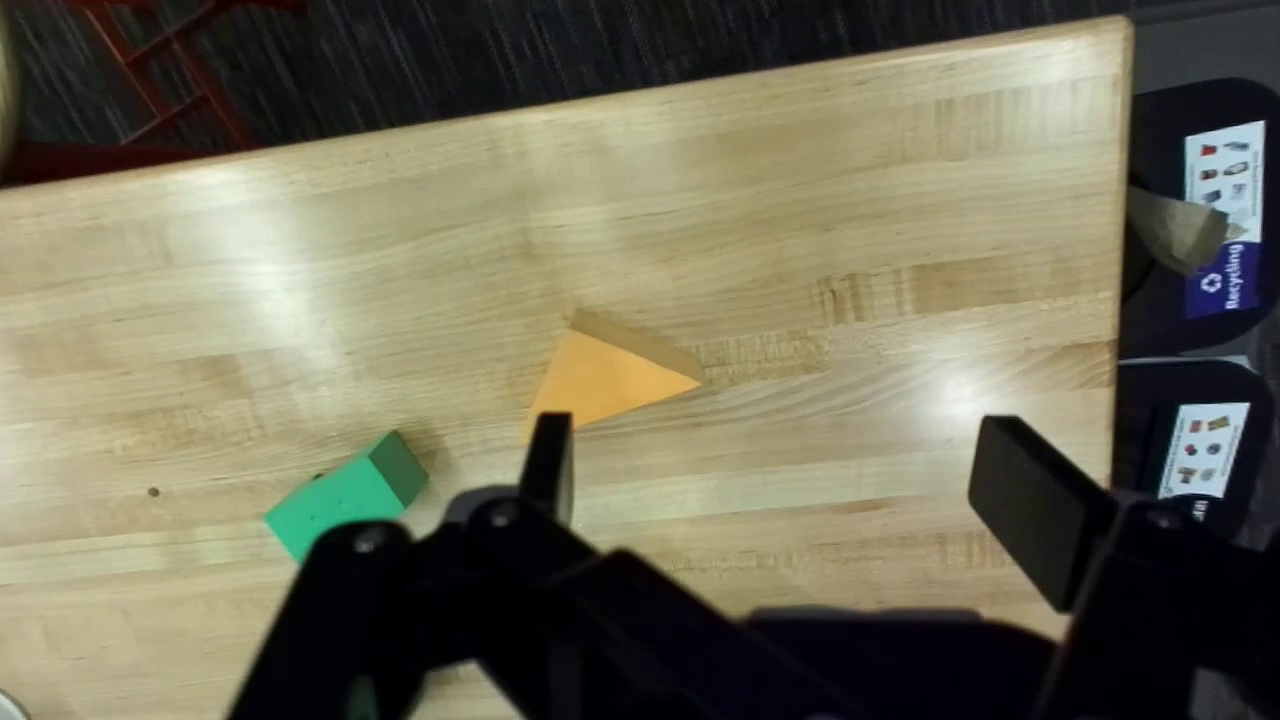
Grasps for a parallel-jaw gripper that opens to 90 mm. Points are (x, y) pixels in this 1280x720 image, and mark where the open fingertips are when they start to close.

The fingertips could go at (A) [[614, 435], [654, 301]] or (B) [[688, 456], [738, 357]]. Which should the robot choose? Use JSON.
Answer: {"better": "A", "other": "slips"}

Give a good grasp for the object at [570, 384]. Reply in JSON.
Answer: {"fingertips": [[574, 409], [633, 308]]}

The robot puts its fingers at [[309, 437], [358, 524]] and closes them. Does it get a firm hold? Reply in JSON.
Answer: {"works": true}

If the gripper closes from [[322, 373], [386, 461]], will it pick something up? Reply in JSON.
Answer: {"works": false, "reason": "finger_hits_object"}

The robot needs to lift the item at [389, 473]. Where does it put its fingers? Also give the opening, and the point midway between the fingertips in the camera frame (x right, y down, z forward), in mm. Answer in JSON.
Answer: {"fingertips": [[308, 446], [375, 512]], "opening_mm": 54, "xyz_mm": [-172, 69, 424]}

